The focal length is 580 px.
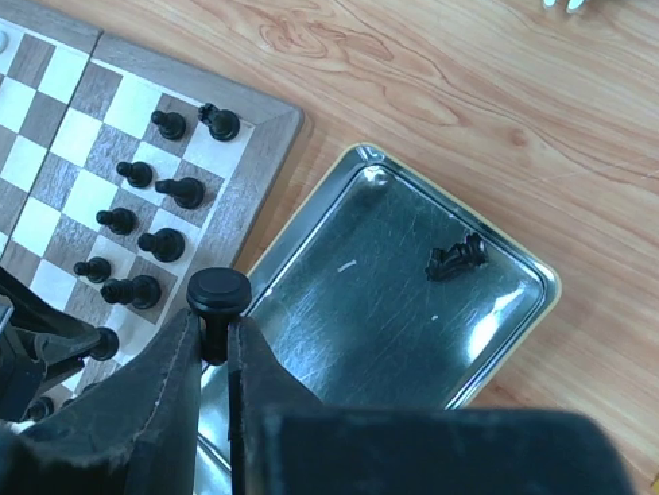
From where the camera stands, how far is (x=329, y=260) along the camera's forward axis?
12.81 inches

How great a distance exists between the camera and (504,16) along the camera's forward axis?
32.2cm

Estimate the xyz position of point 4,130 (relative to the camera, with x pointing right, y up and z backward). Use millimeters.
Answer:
(-212, 77, -350)

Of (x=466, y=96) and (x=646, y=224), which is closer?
(x=646, y=224)

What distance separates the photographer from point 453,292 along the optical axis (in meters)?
0.311

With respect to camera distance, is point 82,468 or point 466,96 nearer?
point 82,468

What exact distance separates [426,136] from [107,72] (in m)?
0.193

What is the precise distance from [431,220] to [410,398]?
9.4 cm

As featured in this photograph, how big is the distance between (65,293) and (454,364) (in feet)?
0.742

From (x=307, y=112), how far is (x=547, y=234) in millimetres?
143

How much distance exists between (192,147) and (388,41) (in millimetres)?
125

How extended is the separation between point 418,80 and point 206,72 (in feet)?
0.387

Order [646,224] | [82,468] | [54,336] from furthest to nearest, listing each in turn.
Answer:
[646,224], [54,336], [82,468]

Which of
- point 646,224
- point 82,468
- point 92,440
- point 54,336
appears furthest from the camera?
point 646,224

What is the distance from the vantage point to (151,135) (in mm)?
329

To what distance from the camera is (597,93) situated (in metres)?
0.310

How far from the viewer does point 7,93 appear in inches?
13.88

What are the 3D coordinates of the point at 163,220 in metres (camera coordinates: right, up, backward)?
(-0.096, 0.016, -0.323)

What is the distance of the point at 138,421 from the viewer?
76 mm

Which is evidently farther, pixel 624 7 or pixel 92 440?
pixel 624 7

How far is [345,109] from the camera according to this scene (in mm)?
334

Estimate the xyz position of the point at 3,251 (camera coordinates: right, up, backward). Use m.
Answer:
(-0.208, -0.002, -0.343)

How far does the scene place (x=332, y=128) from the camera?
1.097 feet
